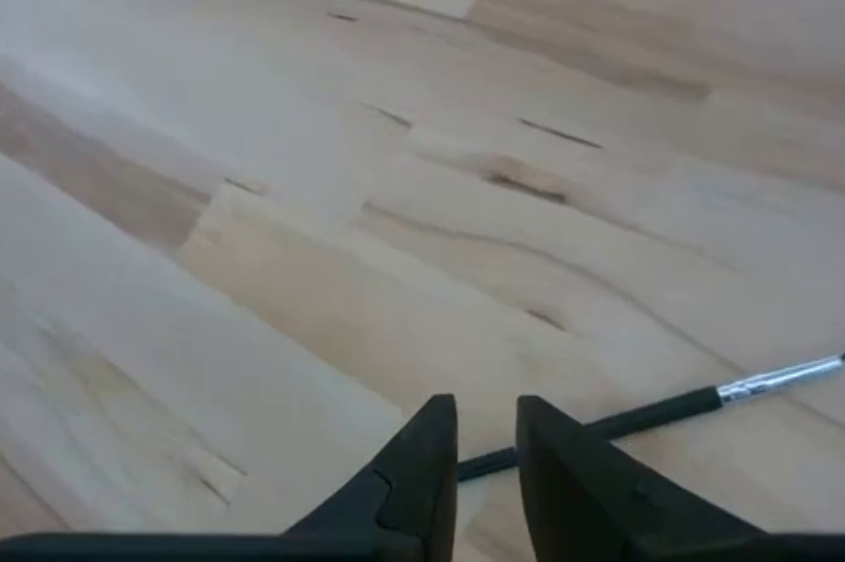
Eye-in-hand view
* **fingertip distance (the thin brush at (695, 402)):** 6.9cm
